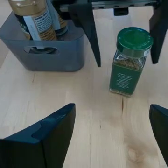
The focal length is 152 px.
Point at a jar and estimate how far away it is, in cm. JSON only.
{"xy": [128, 60], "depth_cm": 18.7}
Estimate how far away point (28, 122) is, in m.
0.234
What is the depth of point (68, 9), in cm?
17.7
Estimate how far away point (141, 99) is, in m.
0.255
